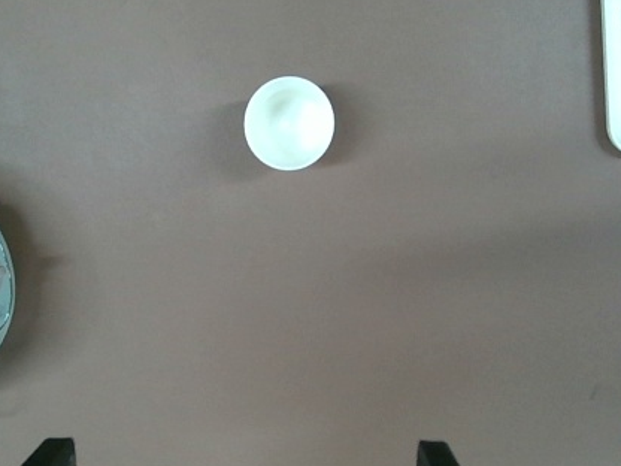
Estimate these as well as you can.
The spot at x=82, y=362 has a depth from the camera of 608 mm.
The spot at x=615, y=284 appears at a camera distance of 604 mm.
In camera coordinates, the cup near x=288, y=123 has a depth of 527 mm.
From where the picture was taken, the spot at x=221, y=300 is about 599 mm away.
The estimated distance from the cup near x=288, y=123 to the spot at x=169, y=324 is 247 mm.
